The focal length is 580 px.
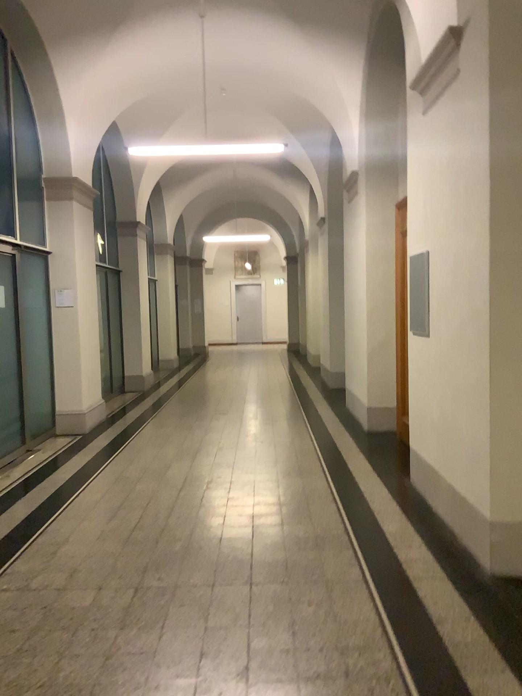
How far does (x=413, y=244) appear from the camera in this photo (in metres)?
4.41

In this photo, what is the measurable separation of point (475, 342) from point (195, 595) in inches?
78.3

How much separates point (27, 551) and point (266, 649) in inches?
70.1

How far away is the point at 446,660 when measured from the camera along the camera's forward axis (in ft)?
7.77

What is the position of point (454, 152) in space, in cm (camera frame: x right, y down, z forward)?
(114, -111, 340)

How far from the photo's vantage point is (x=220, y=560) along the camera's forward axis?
10.9ft

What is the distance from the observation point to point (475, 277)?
3.12 metres

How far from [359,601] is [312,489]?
1.68 metres

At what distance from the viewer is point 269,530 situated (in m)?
3.76

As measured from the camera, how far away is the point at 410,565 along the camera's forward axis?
126 inches

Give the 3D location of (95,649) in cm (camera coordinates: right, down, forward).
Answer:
(-71, 134, 250)

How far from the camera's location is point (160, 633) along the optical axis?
261cm

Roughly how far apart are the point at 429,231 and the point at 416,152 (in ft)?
2.41

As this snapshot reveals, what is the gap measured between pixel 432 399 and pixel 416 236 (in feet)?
4.01

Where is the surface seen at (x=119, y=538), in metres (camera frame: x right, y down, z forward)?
(-0.89, 1.26, 3.68)

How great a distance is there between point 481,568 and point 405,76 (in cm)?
358

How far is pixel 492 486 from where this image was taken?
3070mm

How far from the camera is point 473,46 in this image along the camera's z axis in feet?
10.3
